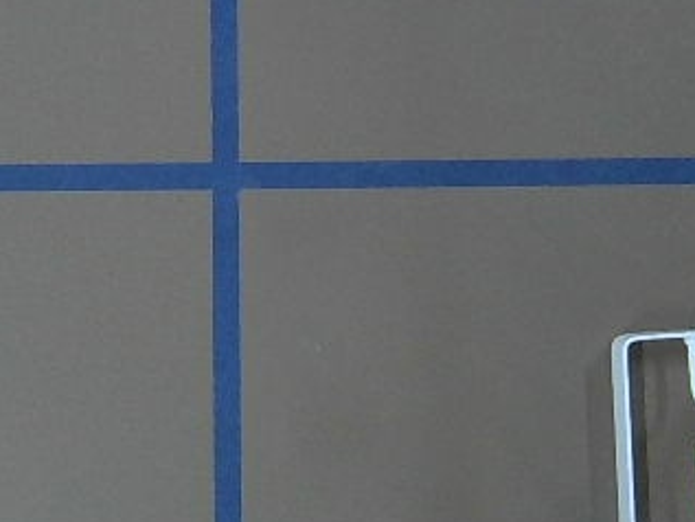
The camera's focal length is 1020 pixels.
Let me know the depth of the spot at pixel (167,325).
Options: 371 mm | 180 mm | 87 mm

371 mm

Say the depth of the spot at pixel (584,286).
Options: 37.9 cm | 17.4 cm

37.9 cm

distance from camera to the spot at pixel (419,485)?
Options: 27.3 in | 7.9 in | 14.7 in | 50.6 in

14.7 in

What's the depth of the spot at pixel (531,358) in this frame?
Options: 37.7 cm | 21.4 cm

37.7 cm

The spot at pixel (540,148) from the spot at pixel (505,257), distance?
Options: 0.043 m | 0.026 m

0.043 m

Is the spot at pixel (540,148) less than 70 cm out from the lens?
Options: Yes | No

Yes

